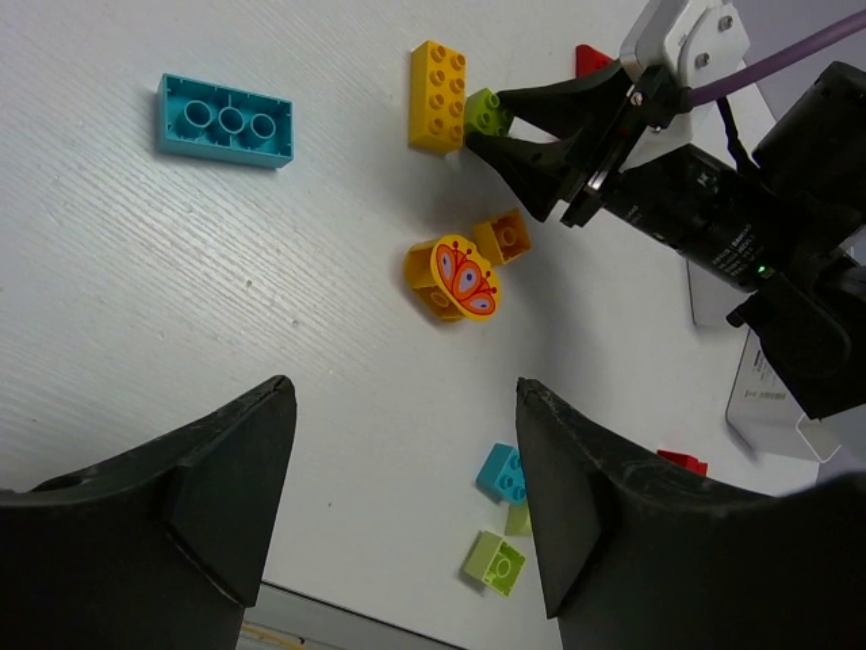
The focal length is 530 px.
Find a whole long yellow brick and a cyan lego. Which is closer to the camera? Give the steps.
Whole long yellow brick: at (437, 107), depth ≈ 33.9 cm
Cyan lego: at (214, 122), depth ≈ 26.5 cm
Compare the depths: 26.5 < 33.9
Closer to the camera: cyan lego
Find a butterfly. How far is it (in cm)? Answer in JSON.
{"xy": [464, 276], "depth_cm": 33.8}
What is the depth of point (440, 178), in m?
0.367
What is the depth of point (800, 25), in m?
0.575
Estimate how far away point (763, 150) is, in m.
0.279
